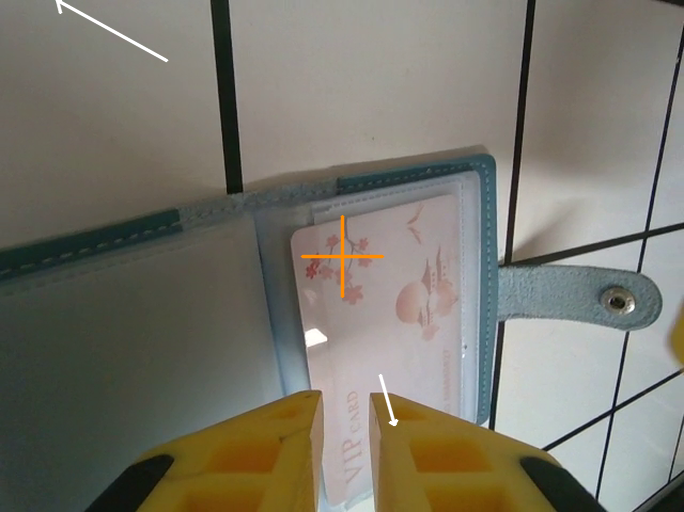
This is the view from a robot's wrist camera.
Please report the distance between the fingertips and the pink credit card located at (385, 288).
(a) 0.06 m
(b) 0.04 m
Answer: b
